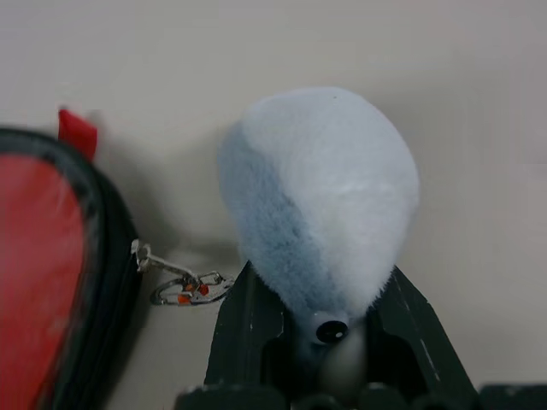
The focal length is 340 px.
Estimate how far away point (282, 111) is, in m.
0.077
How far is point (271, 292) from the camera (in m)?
0.068
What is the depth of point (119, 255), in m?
0.120
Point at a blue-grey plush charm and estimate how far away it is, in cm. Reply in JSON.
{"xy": [318, 175], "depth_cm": 6.4}
